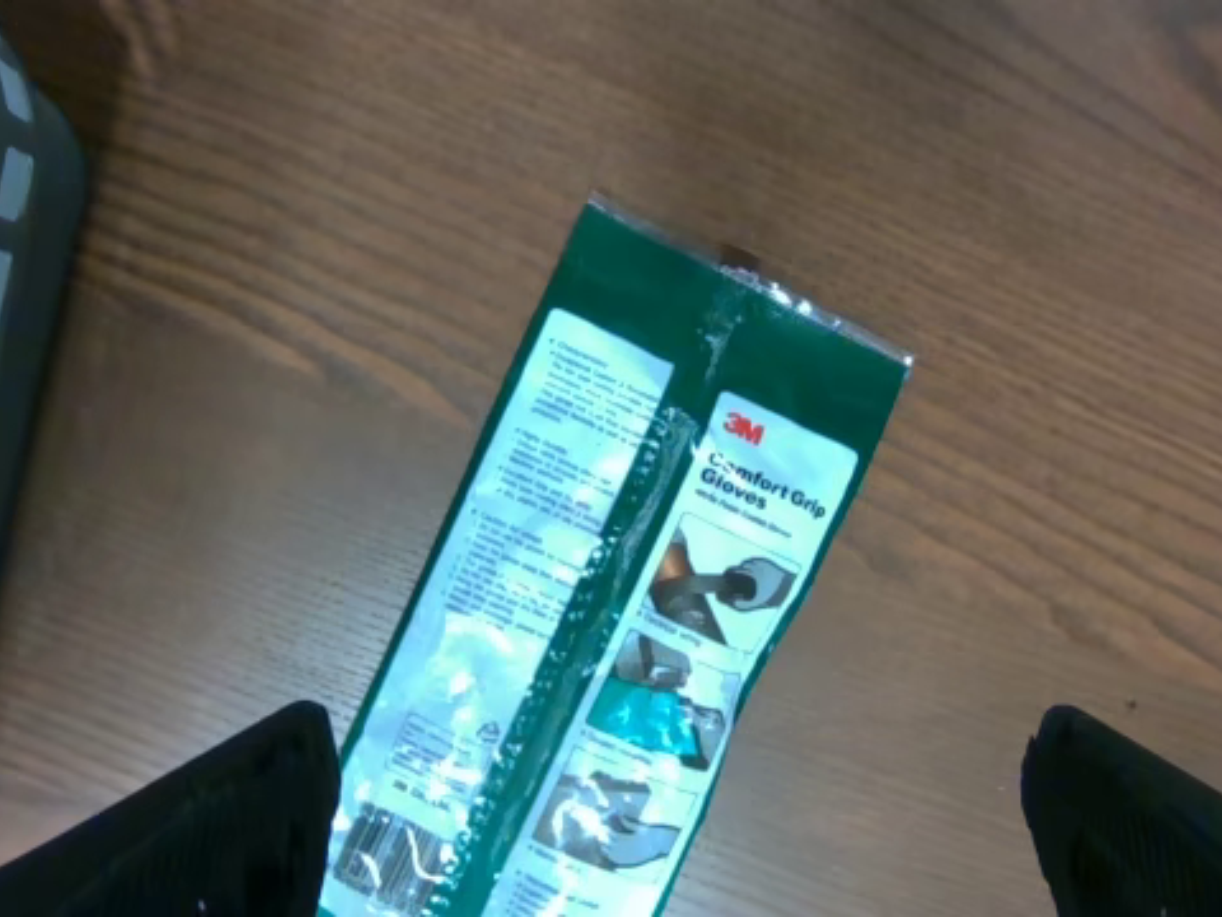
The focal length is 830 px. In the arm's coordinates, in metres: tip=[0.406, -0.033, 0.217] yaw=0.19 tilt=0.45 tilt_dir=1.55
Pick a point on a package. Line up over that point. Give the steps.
Package: pixel (683, 431)
Where the gripper would land: (615, 539)
Error right in the picture ≈ 0.025 m
Error up in the picture ≈ 0.040 m
Picture right, in the arm's axes = (cos(yaw), sin(yaw)) = (cos(0.19), sin(0.19)) = (0.982, 0.189)
Picture up, in the arm's axes = (-sin(yaw), cos(yaw)) = (-0.189, 0.982)
Move = error right * picture right + error up * picture up = 0.025 * (0.982, 0.189) + 0.040 * (-0.189, 0.982) = (0.017, 0.044) m
New position = tip + move = (0.406, -0.033) + (0.017, 0.044) = (0.423, 0.011) m
Distance to move = sqrt(0.017^2 + 0.044^2) = 0.047 m
Lined up to begin with (within 0.02 m)? 0.047 >= 0.02, so no
